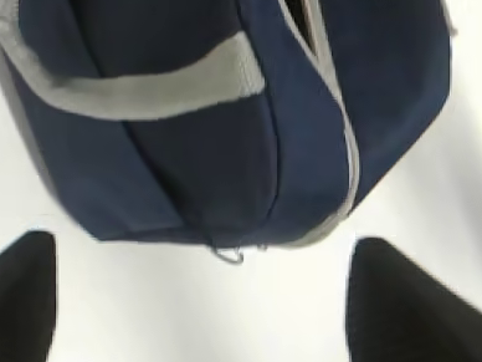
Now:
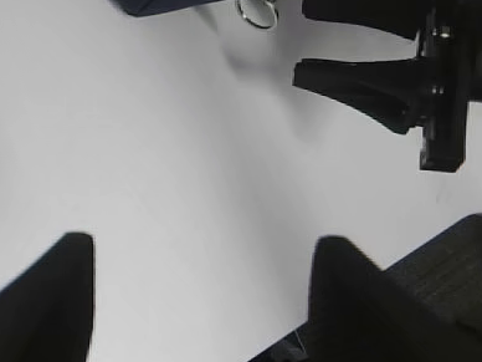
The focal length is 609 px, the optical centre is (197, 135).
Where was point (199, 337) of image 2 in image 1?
out of view
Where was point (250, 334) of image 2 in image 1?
out of view
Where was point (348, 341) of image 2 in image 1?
on the gripper
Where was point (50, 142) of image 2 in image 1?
out of view
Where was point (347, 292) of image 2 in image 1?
on the gripper
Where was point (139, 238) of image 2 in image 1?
out of view
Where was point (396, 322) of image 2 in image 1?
on the gripper
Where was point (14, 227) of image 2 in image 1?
out of view
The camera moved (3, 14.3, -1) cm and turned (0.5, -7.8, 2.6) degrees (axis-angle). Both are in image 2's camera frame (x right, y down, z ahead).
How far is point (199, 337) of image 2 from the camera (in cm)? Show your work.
Same point in image 1: out of view, so can't triangulate
Depth by eye ≈ 37.8 cm
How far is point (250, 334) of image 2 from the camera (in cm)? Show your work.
Same point in image 1: out of view, so can't triangulate
Depth by eye ≈ 39.1 cm
